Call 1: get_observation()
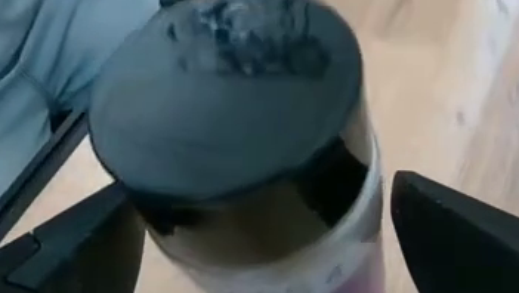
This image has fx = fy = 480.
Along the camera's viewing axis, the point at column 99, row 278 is 7.7 cm out.
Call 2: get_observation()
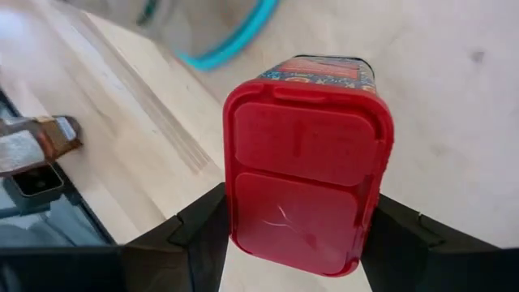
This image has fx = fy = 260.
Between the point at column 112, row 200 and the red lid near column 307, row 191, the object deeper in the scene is the point at column 112, row 200.
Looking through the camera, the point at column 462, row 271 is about 5.0 cm away.
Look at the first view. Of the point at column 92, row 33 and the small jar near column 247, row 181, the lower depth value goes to the small jar near column 247, row 181.
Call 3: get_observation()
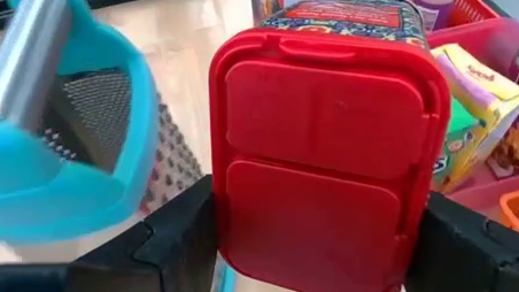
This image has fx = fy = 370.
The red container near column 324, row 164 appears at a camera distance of 7.8 cm.
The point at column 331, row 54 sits 6.9 cm from the camera.
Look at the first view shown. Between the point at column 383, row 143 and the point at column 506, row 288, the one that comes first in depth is the point at column 506, row 288.
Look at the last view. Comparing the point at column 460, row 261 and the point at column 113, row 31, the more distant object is the point at column 113, row 31.
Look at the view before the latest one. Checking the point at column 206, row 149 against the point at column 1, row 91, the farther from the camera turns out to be the point at column 1, row 91.
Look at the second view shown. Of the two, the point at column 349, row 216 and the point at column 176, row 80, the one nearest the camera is the point at column 349, row 216.
